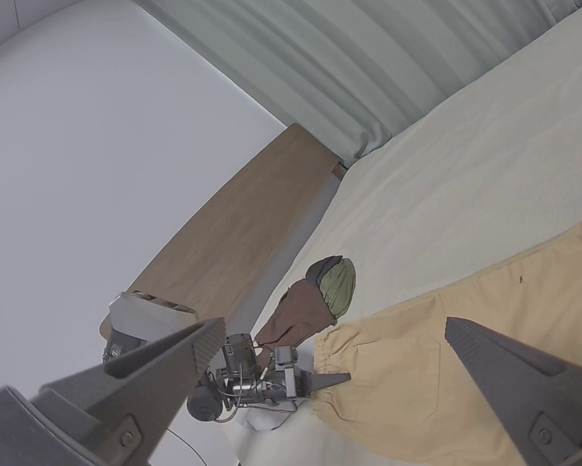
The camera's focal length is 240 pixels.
I need to know which of the point at x=425, y=302 and the point at x=391, y=157 is farther from the camera. point at x=391, y=157
Need depth of the point at x=131, y=264 from the camera. (in inches) 37.3
Which is the far one, the point at x=438, y=223 or the point at x=154, y=197? point at x=154, y=197
